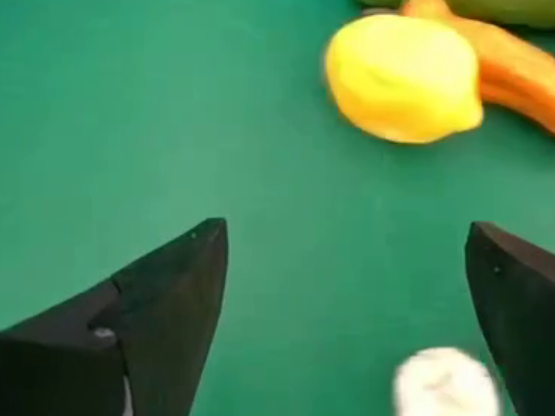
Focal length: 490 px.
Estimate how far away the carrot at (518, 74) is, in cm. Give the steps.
True span ≈ 2.8 cm
Edges: (501, 104), (534, 47)
Span in the image = sqrt((534 - 501)^2 + (104 - 47)^2) = 66 px
Depth = focal length * true span / span in the image = 490 * 2.8 / 66 = 20.8 cm
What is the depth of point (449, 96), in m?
0.188
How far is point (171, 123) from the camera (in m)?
0.203
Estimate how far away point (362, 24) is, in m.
0.201
